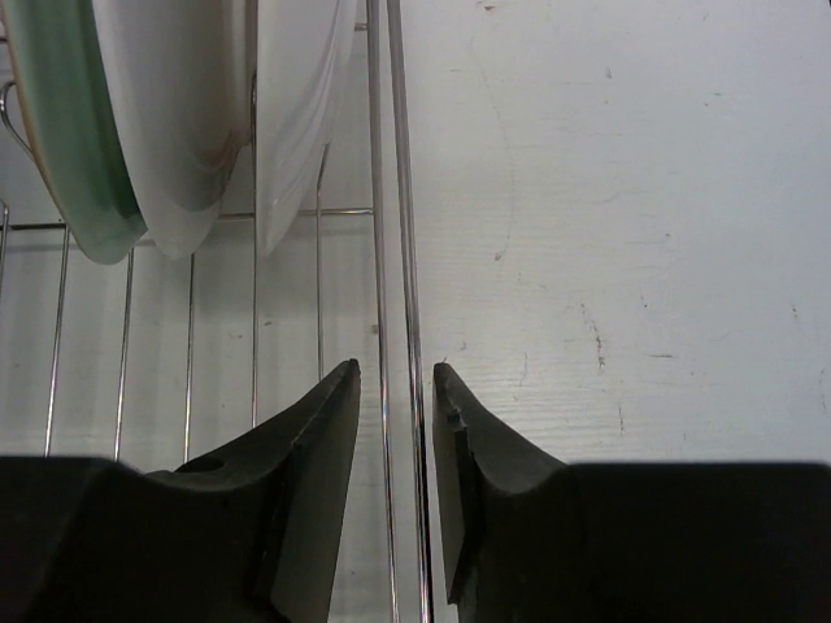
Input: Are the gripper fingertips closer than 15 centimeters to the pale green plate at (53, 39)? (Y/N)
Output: Y
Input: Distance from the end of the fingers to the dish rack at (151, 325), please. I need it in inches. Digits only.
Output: 6.6
